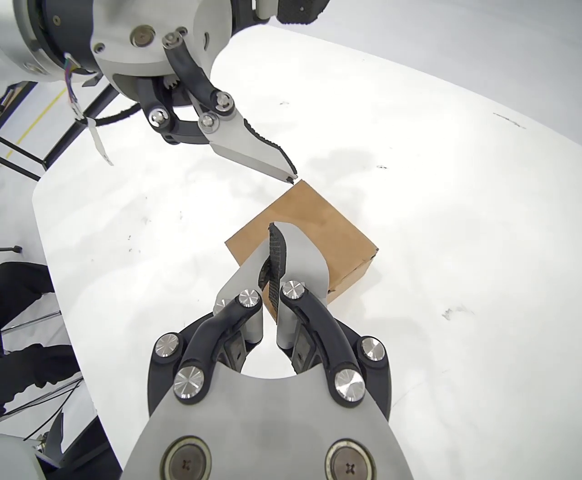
Comparing pixel (338, 325) with pixel (374, 328), the nearer to the camera is pixel (338, 325).
Pixel (224, 152) and pixel (338, 325) are 4 inches apart.
The real-world distance between pixel (506, 85) and pixel (206, 292) is approximately 60 inches.
The segment joining pixel (197, 86) and pixel (412, 407) has a length of 10 inches.
Of pixel (206, 292) and pixel (506, 85), the camera is farther from pixel (506, 85).
